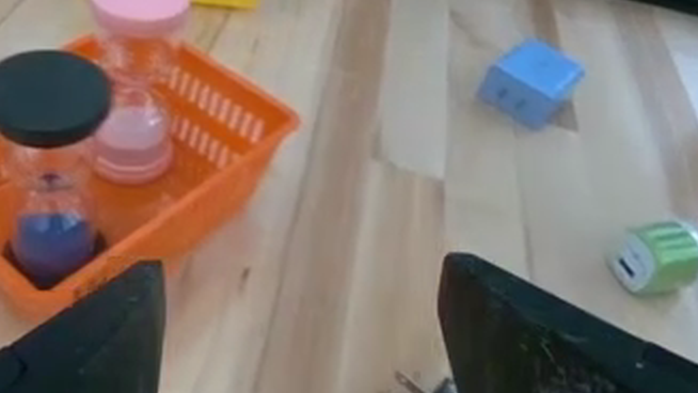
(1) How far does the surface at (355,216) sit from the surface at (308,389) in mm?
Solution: 105
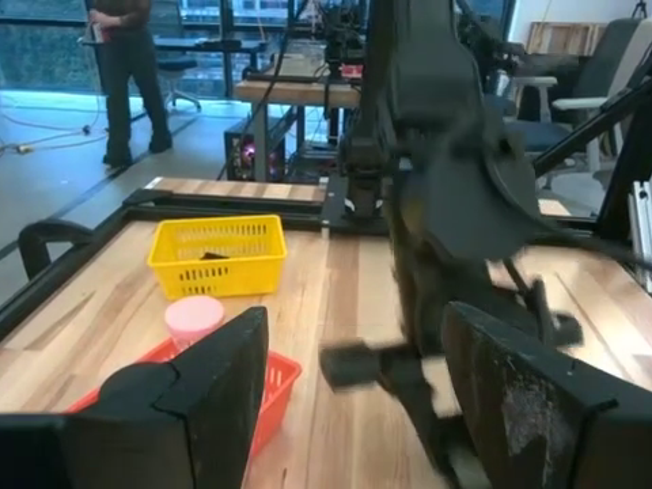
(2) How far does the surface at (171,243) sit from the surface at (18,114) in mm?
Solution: 4769
